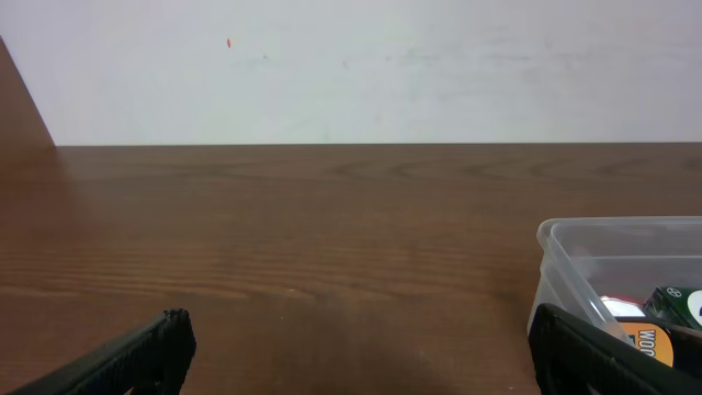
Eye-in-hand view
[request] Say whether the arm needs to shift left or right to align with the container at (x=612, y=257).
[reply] right
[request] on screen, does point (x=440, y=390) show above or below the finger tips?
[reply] below
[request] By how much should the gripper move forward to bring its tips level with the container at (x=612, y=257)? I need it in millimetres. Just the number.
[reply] 149
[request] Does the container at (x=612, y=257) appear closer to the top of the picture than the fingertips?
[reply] yes
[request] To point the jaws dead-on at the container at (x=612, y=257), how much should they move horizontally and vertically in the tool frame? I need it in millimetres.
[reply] right: 195 and down: 84
